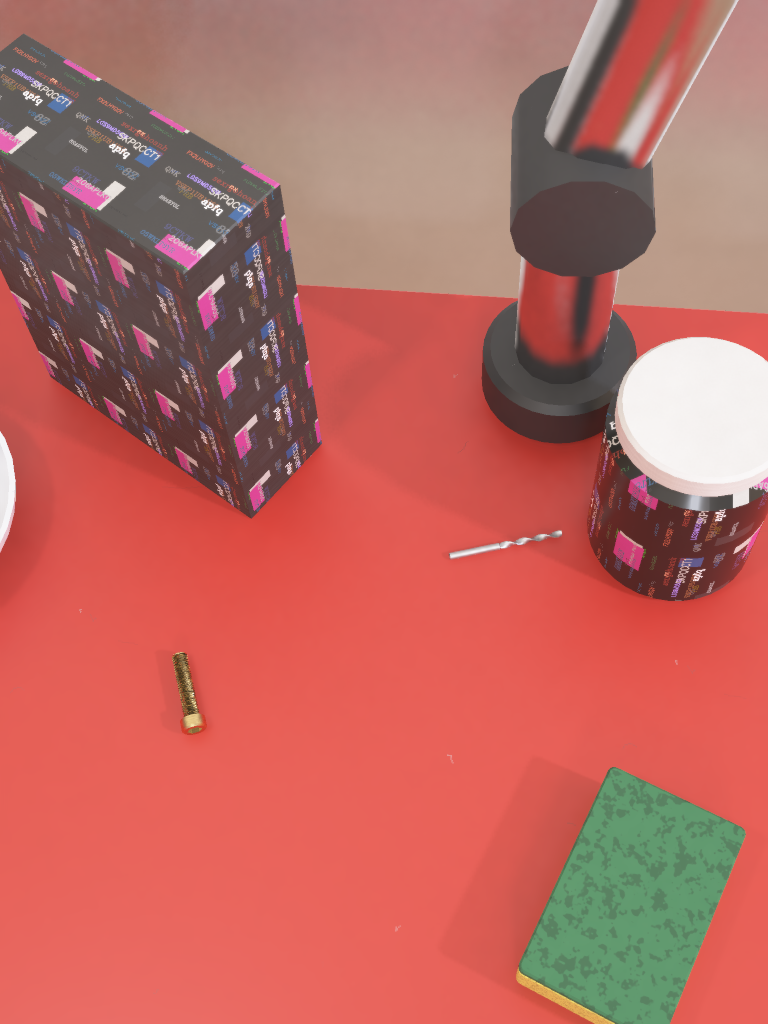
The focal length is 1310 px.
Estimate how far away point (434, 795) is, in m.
0.620
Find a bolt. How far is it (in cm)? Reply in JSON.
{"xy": [187, 696], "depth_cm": 64.0}
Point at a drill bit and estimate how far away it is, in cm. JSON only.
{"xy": [501, 545], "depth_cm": 68.0}
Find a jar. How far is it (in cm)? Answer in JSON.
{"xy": [682, 469], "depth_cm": 56.3}
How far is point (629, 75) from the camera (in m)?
0.506
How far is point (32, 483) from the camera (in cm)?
71.4
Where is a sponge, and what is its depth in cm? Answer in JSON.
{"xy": [631, 905], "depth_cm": 56.2}
